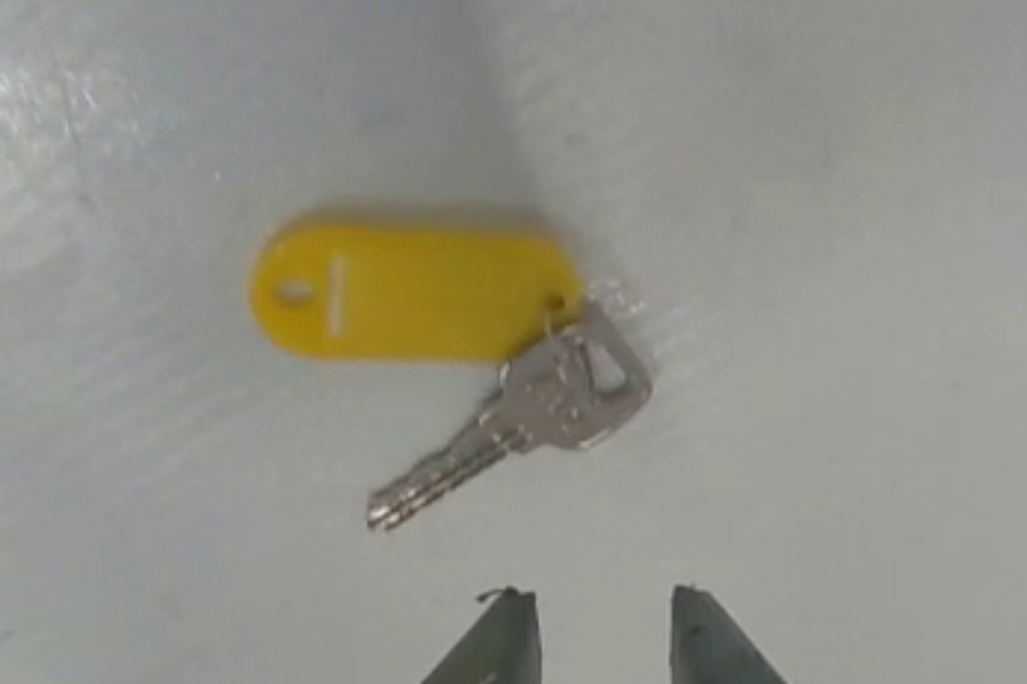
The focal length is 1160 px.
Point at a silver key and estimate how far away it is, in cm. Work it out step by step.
Location: (554, 404)
Edges: (384, 531), (629, 345)
Size in pixels = sqrt((629 - 384)^2 + (531 - 345)^2) = 308 px
True size: about 5.2 cm
Distance from the camera = focal length * true size / size in pixels = 1160 * 5.2 / 308 = 19.6 cm
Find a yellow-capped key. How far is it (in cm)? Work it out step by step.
Location: (350, 285)
Edges: (252, 283), (581, 294)
Size in pixels = sqrt((581 - 252)^2 + (294 - 283)^2) = 329 px
True size: about 4.9 cm
Distance from the camera = focal length * true size / size in pixels = 1160 * 4.9 / 329 = 17.3 cm
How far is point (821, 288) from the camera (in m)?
0.192
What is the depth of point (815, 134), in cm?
17.6
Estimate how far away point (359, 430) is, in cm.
18.5
